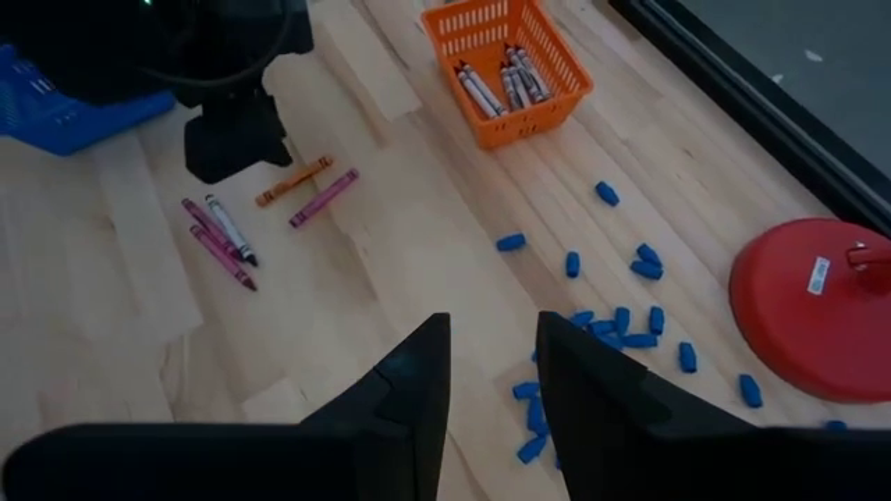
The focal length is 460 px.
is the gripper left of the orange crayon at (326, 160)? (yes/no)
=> no
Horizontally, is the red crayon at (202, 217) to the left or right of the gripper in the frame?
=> left
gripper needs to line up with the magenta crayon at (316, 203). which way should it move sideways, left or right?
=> left
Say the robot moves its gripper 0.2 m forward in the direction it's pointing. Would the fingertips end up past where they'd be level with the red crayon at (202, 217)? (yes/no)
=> no
